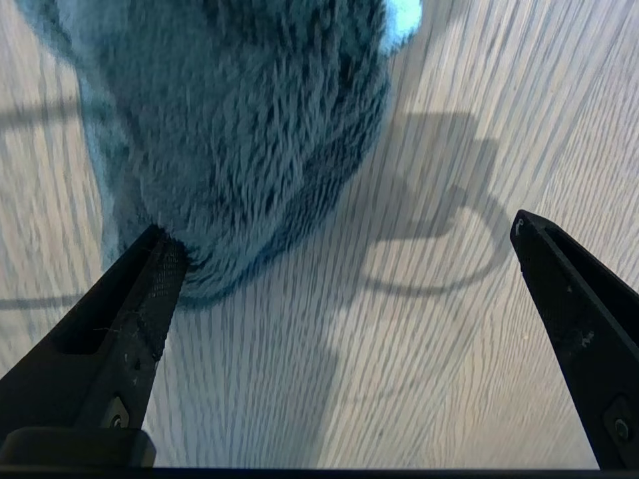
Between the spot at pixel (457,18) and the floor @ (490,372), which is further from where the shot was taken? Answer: The floor @ (490,372).
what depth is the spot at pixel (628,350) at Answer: 7.8 centimeters.
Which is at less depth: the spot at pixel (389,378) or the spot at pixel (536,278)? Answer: The spot at pixel (536,278).
